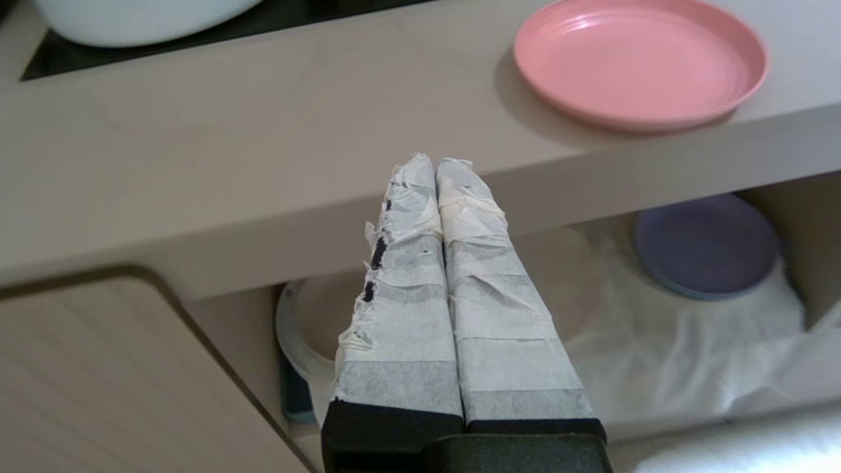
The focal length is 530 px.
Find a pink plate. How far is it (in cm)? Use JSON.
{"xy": [646, 62], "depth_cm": 47.2}
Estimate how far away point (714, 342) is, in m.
0.768
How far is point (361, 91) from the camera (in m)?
0.491
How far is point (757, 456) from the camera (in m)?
1.030
